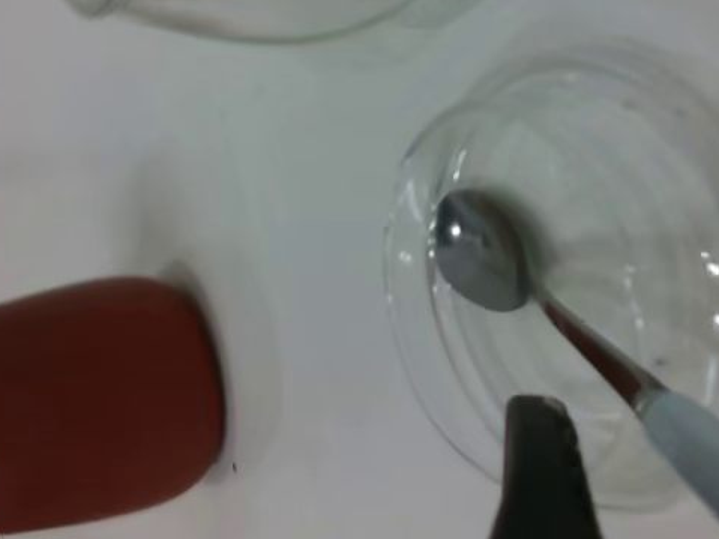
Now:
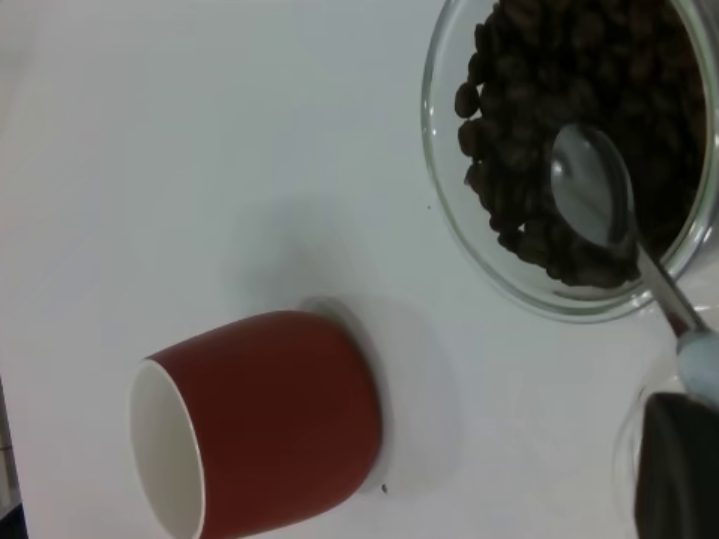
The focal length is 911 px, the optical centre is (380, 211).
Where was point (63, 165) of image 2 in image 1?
[5, 232]
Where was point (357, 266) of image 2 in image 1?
[189, 218]
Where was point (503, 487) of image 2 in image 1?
[319, 420]
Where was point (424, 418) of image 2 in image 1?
[254, 368]
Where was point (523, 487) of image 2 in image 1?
[333, 411]
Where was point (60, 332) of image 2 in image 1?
hidden
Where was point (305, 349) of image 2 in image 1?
[125, 307]
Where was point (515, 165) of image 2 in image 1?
out of view
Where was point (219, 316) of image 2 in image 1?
hidden
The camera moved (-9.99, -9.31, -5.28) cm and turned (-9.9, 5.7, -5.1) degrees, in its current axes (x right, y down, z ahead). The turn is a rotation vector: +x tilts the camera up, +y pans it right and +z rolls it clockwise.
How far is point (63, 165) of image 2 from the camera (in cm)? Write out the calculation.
Match in image 1: (5, 232)
Lens distortion: small
Without the rotation = (5, 232) rotated by (9.9, -5.7, 5.1) degrees = (-106, 31)
Parallax in x = -106 - 63 = -169 px
Pixels from centre = -106 - 380 = -486 px
Depth = (focal length × move right - pixels from centre × move ahead) / parallax = (911 × (-9.99) - (-486) × (-5.28)) / (-169) = (-9100.89 - 2566.08) / (-169) = -11666.97 / (-169) = 69.0 cm
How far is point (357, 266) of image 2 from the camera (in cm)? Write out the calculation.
Match in image 1: (189, 218)
Lens distortion: small
Without the rotation = (189, 218) rotated by (9.9, -5.7, 5.1) degrees = (95, 35)
Parallax in x = 95 - 357 = -262 px
Pixels from centre = 95 - 380 = -285 px
Depth = (focal length × move right - pixels from centre × move ahead) / parallax = (911 × (-9.99) - (-285) × (-5.28)) / (-262) = (-9100.89 - 1504.8) / (-262) = -10605.69 / (-262) = 40.5 cm
